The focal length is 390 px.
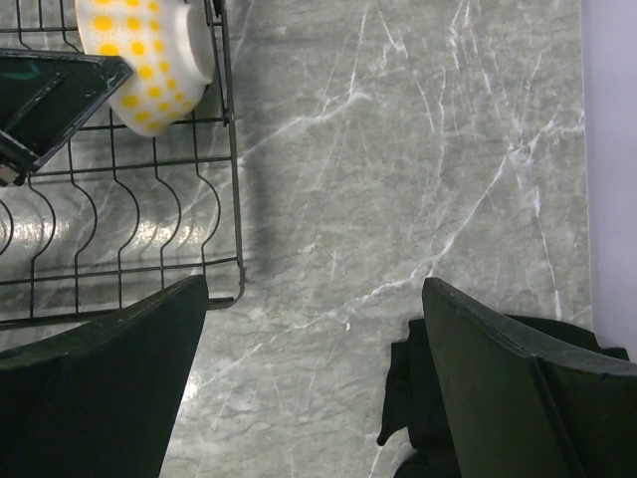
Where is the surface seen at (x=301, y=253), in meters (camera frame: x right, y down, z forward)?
(-0.024, 0.016, 0.376)

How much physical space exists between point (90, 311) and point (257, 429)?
0.187 m

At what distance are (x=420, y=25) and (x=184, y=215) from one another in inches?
12.08

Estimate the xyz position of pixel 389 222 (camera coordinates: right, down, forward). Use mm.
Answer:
(63, -14, 388)

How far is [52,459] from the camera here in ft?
0.228

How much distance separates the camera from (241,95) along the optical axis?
0.378m

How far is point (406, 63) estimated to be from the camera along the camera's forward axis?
0.399 meters

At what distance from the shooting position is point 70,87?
0.234 meters

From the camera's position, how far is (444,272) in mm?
392

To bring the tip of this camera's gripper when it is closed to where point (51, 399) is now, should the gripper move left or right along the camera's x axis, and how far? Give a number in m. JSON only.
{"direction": "left", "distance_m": 0.042}

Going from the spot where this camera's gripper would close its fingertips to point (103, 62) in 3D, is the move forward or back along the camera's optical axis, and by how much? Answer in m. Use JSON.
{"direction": "forward", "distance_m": 0.090}

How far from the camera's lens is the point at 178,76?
274 mm

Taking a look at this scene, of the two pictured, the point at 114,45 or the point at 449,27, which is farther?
the point at 449,27

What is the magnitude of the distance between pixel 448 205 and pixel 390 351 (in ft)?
0.511

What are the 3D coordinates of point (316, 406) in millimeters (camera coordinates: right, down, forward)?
(-9, 161, 370)

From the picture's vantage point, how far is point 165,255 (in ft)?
1.187

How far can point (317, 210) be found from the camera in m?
0.380

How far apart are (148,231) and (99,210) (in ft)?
0.159

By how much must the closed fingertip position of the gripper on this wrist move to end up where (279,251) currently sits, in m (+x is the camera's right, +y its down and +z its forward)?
(-0.039, -0.005, 0.225)

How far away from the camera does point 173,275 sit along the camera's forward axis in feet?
1.187

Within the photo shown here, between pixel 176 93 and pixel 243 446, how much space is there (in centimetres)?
31.0

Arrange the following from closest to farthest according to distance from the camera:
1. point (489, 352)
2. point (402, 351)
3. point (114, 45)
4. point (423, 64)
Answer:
point (489, 352) → point (114, 45) → point (402, 351) → point (423, 64)

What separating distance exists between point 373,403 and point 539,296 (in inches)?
8.00

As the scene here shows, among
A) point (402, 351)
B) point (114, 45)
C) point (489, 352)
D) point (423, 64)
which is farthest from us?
point (423, 64)

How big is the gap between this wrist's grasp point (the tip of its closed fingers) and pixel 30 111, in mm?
205

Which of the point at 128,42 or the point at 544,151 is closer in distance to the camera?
the point at 128,42
